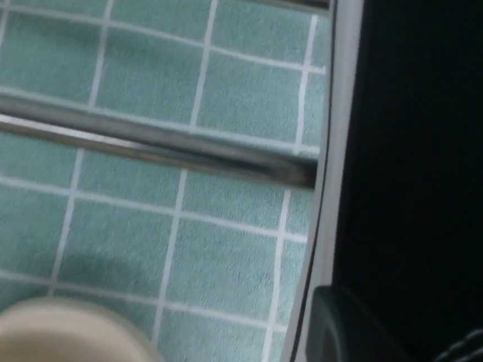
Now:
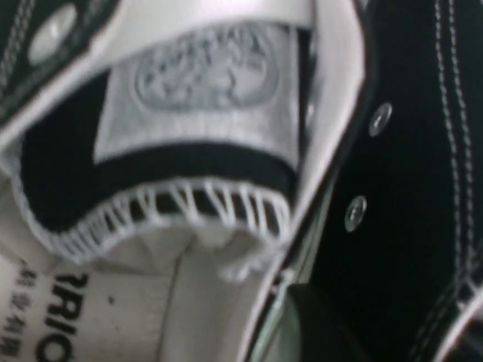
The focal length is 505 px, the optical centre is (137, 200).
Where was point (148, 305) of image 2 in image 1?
out of view
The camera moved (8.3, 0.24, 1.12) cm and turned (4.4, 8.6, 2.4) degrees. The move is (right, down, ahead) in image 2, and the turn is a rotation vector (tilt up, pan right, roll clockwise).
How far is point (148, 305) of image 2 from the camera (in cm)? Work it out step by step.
Match in image 1: out of view, so can't triangulate
Estimated depth ≈ 12.9 cm
